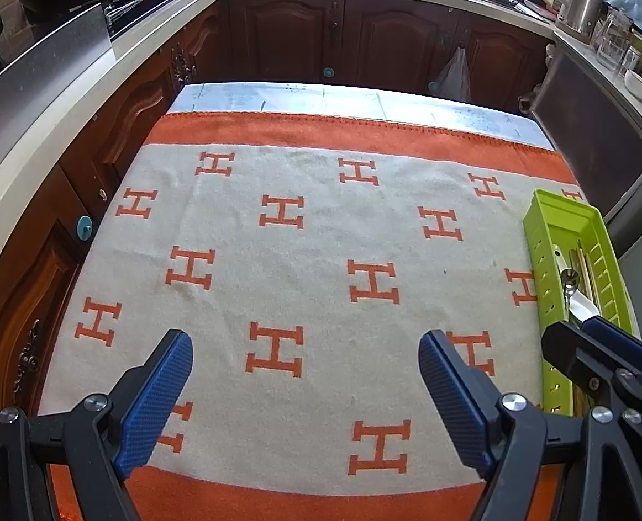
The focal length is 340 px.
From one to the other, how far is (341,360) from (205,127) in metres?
0.358

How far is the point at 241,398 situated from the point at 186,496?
9.7 centimetres

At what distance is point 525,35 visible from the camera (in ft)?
2.607

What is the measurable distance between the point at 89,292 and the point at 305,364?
0.746 ft

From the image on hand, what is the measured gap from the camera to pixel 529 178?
0.425m

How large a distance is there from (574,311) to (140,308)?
436 millimetres

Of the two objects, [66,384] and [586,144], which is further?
[586,144]

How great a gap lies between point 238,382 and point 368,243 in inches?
7.25

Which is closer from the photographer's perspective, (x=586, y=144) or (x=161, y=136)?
(x=161, y=136)

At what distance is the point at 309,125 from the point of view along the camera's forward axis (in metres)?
0.444

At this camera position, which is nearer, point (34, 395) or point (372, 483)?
point (372, 483)

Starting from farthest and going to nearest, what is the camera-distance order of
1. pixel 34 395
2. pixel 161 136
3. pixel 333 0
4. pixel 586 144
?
pixel 333 0, pixel 586 144, pixel 161 136, pixel 34 395

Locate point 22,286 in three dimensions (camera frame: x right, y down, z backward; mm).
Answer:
(-355, 39, -289)

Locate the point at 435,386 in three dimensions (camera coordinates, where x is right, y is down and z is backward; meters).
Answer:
(0.038, 0.042, -0.103)

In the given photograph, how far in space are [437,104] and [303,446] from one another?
0.540 m

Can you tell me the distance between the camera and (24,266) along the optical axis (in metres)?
0.289

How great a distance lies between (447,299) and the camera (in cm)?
31.3

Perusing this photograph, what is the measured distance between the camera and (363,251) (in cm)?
33.7

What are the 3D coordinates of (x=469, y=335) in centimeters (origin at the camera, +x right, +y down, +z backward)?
(14.0, 7.2, -29.3)

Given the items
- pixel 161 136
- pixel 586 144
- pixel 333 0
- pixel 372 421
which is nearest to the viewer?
pixel 372 421

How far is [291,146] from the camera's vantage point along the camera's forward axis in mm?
417

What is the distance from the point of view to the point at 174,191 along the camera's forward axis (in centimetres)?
36.6

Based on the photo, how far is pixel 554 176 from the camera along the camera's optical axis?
0.436 meters
